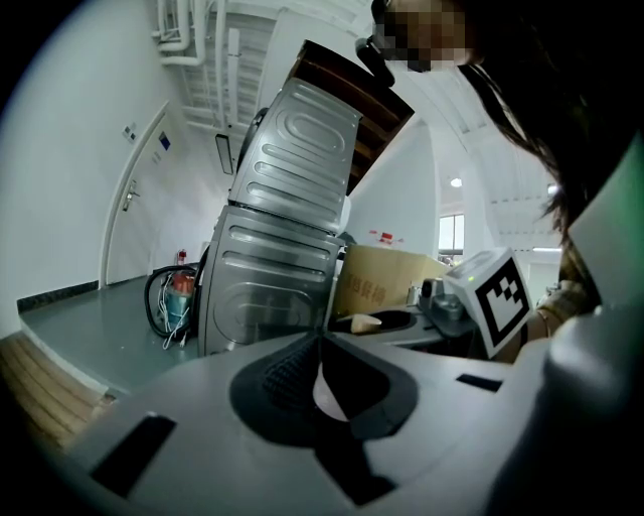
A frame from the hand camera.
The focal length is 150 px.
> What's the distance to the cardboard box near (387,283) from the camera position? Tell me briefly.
Somewhere near 25.6 inches.
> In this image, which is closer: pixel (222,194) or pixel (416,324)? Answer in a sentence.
It looks like pixel (416,324) is nearer.
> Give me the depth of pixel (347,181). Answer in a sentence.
It's about 26.7 inches away.
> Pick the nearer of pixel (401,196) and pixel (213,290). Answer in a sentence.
Pixel (213,290) is closest.
